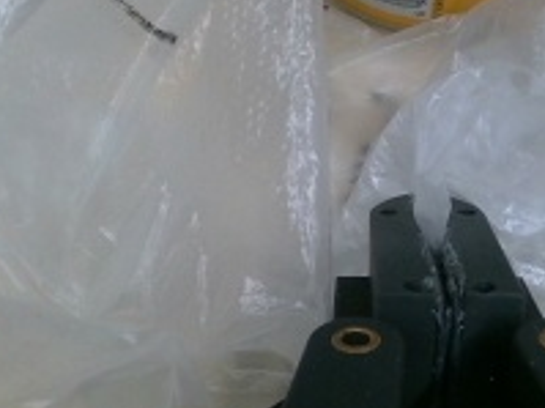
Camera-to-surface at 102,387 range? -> Maybe 10.4 centimetres.
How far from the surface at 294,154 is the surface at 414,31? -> Somewhere around 4.1 centimetres.
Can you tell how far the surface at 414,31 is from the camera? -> Approximately 12.6 centimetres.
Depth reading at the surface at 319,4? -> It's roughly 12.1 centimetres from the lens.
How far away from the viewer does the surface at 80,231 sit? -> It's about 11.7 centimetres away.
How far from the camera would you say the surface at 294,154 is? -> About 11.3 centimetres from the camera.
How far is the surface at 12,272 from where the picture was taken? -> 11.4 centimetres from the camera.
